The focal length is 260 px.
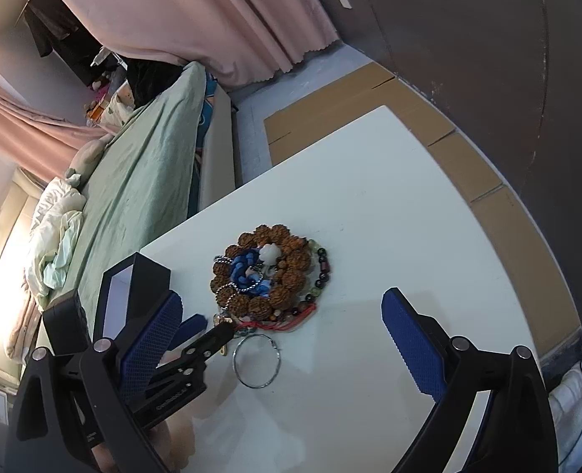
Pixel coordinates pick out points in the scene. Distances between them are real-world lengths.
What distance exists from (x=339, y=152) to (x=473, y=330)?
8.63 inches

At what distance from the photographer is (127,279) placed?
328 millimetres

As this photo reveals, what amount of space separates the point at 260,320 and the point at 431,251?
153 mm

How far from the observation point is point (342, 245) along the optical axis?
220 millimetres

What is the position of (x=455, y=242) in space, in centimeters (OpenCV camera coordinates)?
(12.5, 0.6, 16.6)

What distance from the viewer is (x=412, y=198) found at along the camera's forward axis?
201 mm

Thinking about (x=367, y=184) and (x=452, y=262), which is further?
(x=367, y=184)

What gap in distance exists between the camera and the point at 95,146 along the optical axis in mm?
1319

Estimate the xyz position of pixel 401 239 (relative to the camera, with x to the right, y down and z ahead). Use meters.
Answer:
(0.088, 0.003, 0.194)

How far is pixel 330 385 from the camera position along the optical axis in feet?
0.556

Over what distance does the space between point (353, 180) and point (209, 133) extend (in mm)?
871

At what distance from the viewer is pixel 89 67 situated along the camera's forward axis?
1266 mm

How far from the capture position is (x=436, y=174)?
196 millimetres

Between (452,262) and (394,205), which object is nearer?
(452,262)

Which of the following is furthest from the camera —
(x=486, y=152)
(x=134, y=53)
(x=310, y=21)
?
(x=310, y=21)

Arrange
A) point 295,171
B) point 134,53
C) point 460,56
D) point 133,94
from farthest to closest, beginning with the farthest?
point 133,94 > point 134,53 > point 460,56 > point 295,171

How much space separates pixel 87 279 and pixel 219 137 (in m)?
0.765

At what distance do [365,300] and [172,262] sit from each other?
271 millimetres

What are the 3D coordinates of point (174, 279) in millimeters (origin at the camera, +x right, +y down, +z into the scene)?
(-157, 59, 320)

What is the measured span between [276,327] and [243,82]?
1.660 meters

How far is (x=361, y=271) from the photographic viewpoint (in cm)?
20.1

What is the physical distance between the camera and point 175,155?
0.658m

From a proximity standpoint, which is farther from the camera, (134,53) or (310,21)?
(310,21)
